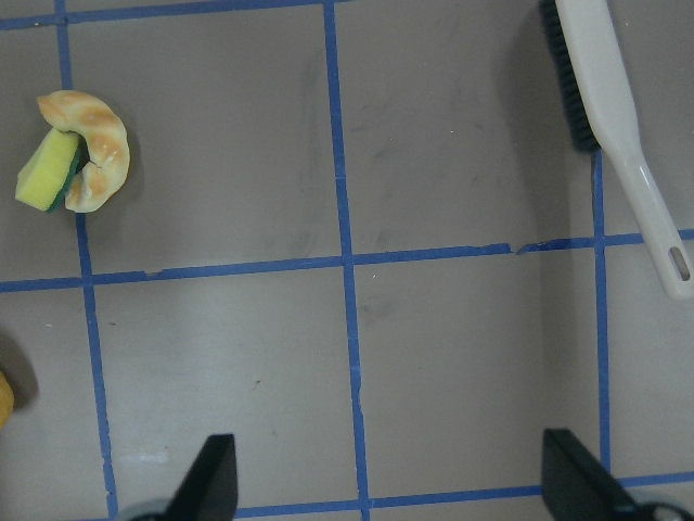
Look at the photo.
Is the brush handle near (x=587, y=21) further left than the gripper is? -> no
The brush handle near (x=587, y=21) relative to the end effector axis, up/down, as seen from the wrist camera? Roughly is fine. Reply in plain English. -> In the wrist view, the vertical jog that puts the tool tip in line with the brush handle near (x=587, y=21) is 229mm up.
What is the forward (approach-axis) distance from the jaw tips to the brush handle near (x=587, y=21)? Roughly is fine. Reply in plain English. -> Ignoring sideways offset, the brush handle near (x=587, y=21) is ahead of the fingertips along the gripper's pointing direction by 265mm.
